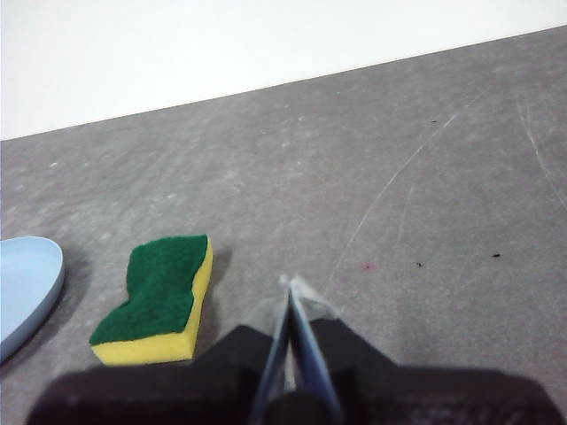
Could you work out the full three-part move from my fingertips to the plate @ (26, 289) (millimetres)? 243 mm to the left, 128 mm down, 204 mm forward
how far to strafe and how far to raise or lower to aim at the sponge @ (159, 296)
In millimetres, please. 91 mm to the left, 84 mm down
would 72 mm of forward travel leave the gripper short of the sponge @ (159, 296)
Reply YES or NO. YES
